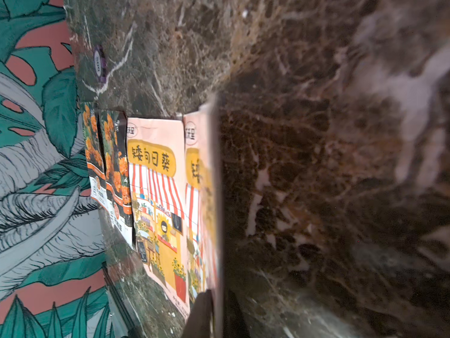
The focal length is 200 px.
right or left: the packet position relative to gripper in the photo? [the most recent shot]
left
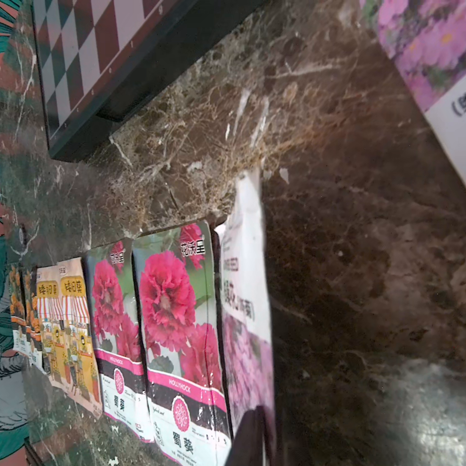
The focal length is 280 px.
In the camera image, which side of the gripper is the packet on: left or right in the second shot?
left
